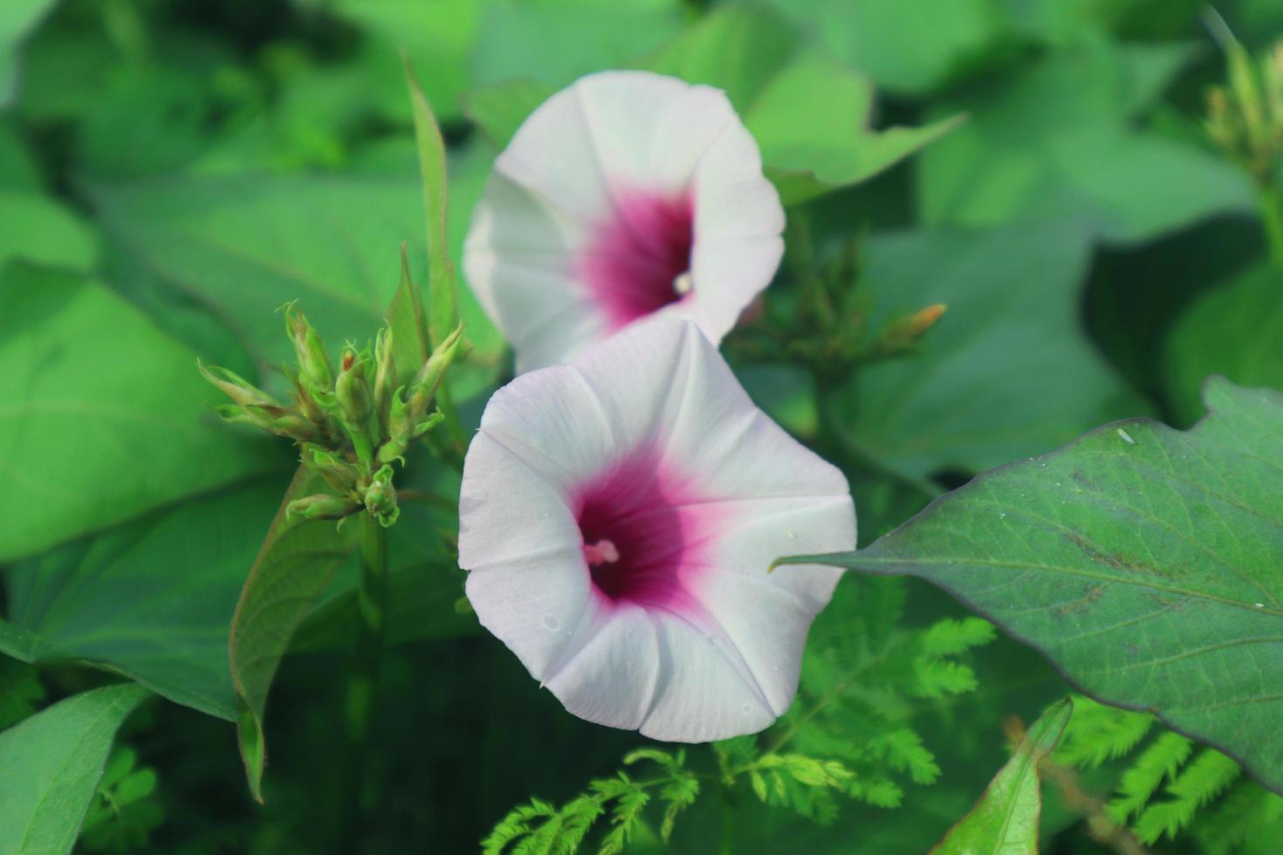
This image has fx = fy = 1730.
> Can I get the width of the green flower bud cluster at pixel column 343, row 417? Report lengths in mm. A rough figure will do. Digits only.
28
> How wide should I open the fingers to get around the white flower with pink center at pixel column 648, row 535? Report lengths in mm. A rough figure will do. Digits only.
48
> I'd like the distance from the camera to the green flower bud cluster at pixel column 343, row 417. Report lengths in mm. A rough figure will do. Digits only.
215
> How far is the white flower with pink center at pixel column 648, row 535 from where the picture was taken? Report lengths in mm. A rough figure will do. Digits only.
237
